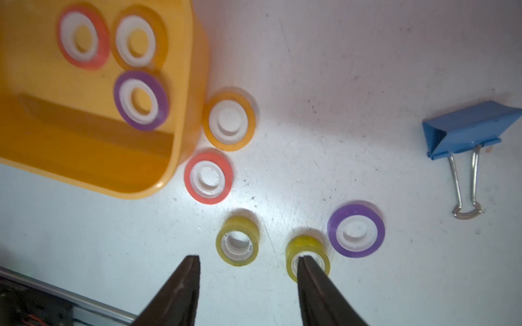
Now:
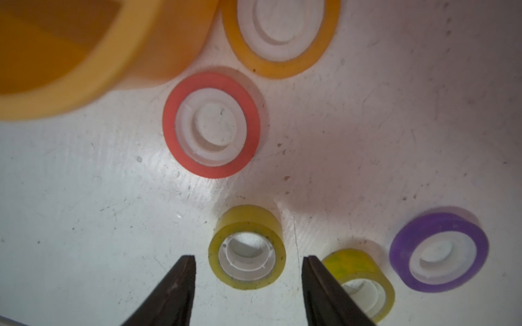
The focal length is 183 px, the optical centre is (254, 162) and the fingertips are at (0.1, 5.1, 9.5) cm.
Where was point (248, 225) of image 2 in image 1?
[233, 227]
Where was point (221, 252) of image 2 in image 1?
[223, 245]
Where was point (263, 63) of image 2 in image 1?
[226, 145]
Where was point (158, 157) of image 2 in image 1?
[184, 197]
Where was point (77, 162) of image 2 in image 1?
[145, 205]
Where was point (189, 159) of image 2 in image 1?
[199, 196]
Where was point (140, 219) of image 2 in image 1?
[179, 233]
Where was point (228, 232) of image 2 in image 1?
[224, 233]
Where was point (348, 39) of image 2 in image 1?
[265, 124]
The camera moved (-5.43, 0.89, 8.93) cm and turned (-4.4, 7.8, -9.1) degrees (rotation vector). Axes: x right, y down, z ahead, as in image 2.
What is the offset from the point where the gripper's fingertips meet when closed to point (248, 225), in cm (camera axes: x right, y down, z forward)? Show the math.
In image 1: (233, 227)
Lens distortion: small
Without the rotation = (233, 227) rotated by (4.4, -7.8, 9.1) degrees = (199, 207)
Parallax in x = 199 - 248 = -49 px
Pixels from centre = 199 - 254 = -55 px
Depth = (focal length * move right - pixels from centre * move ahead) / parallax = (183 * (-5.43) - (-55) * 8.93) / (-49) = (-993.69 - (-491.15)) / (-49) = -502.54 / (-49) = 10.3 cm
Right of the camera: about -0.3 cm
Down from the camera: about 3.3 cm
Offset = (right, down, depth) - fingertips = (-0.3, 3.3, 10.3) - (0.1, 5.1, 9.5) = (-0.4, -1.8, 0.8) cm
Between the fingers? maybe
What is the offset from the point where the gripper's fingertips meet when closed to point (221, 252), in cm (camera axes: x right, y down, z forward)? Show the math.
In image 1: (223, 245)
Lens distortion: small
Without the rotation = (223, 245) rotated by (4.4, -7.8, 9.1) degrees = (186, 223)
Parallax in x = 186 - 221 = -35 px
Pixels from centre = 186 - 254 = -68 px
Depth = (focal length * move right - pixels from centre * move ahead) / parallax = (183 * (-5.43) - (-68) * 8.93) / (-35) = (-993.69 - (-607.24)) / (-35) = -386.45 / (-35) = 11.0 cm
Right of the camera: about -2.0 cm
Down from the camera: about 5.1 cm
Offset = (right, down, depth) - fingertips = (-2.0, 5.1, 11.0) - (0.1, 5.1, 9.5) = (-2.1, 0.0, 1.5) cm
Between the fingers? maybe
